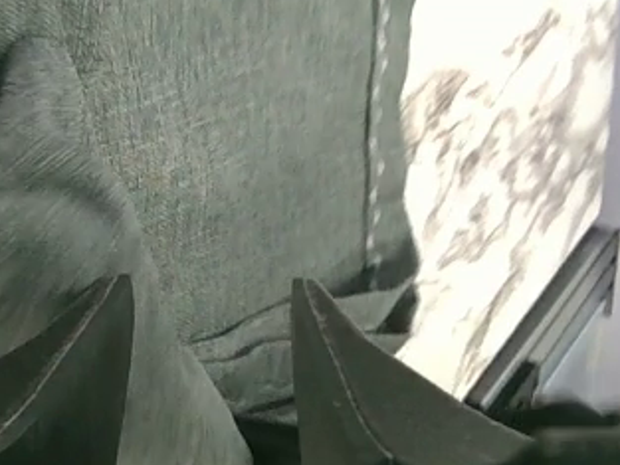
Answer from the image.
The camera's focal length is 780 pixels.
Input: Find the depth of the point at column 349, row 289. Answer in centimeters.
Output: Somewhere near 33.0 cm.
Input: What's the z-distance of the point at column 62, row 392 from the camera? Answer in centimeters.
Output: It's 8.9 cm away.
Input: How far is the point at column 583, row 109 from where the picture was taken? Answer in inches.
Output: Roughly 23.3 in.
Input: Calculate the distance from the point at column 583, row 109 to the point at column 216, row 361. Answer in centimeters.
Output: roughly 43.3 cm
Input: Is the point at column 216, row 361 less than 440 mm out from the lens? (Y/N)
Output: Y
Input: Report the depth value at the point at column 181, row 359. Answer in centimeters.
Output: The depth is 20.1 cm.
